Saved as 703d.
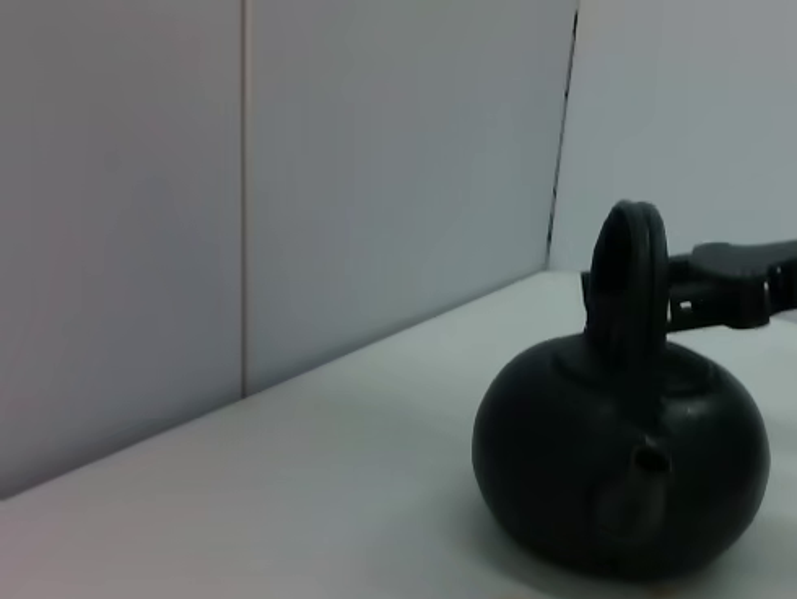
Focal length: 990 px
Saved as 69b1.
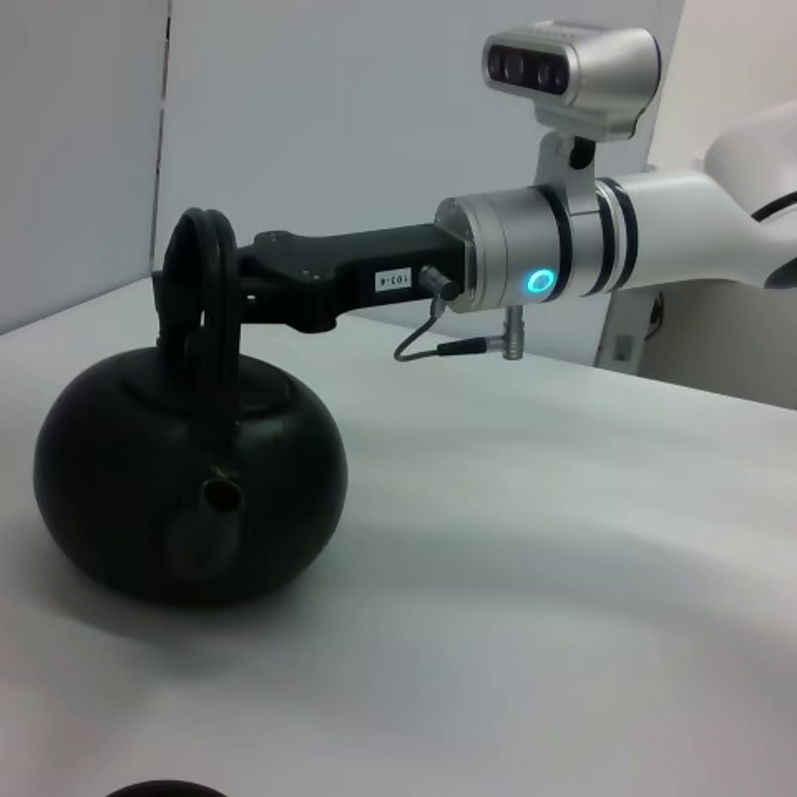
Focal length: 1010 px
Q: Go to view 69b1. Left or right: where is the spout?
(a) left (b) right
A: a
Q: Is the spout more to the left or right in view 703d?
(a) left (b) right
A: b
